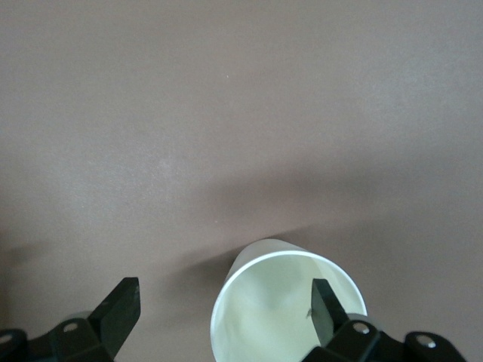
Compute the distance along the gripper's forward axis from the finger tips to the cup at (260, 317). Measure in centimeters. 4.3 cm
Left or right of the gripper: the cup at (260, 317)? right
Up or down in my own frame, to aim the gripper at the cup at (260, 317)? down
